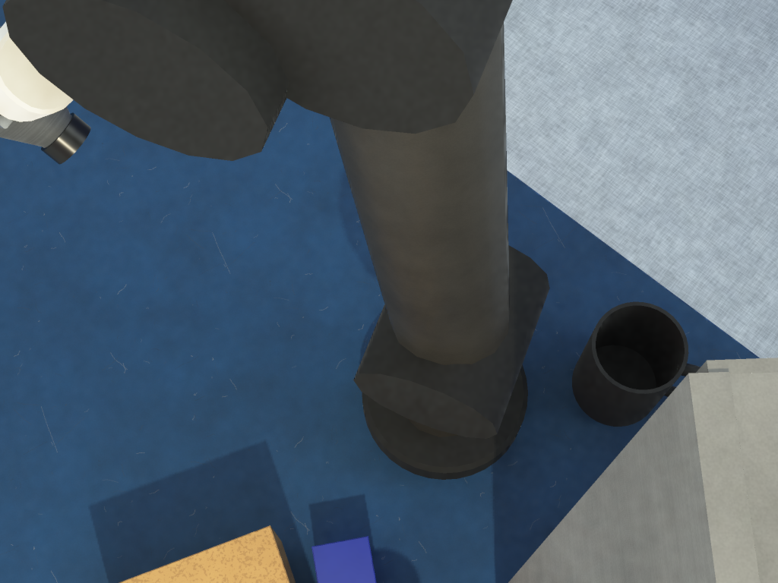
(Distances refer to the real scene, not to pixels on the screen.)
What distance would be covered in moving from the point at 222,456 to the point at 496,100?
0.54 metres

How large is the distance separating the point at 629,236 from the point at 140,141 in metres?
1.05

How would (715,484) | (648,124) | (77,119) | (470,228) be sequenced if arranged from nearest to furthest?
(715,484), (470,228), (77,119), (648,124)

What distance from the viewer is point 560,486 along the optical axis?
92.2cm

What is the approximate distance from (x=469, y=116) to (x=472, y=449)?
483 mm

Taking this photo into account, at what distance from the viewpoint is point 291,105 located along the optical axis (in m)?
1.05

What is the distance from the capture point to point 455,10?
0.34 m

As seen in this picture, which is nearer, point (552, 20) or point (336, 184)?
point (336, 184)

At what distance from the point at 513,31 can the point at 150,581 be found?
1436mm

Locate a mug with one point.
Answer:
(633, 361)

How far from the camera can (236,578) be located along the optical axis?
2.671 feet

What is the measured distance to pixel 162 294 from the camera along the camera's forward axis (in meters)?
0.98

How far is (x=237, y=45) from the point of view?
14.90 inches

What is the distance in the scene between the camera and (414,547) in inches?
35.66

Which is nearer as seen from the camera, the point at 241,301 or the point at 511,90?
the point at 241,301

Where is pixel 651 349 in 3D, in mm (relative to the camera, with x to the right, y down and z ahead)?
(215, 48, 930)

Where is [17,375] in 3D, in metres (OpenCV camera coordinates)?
(-0.315, 0.071, 0.958)

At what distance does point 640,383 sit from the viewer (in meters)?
0.95
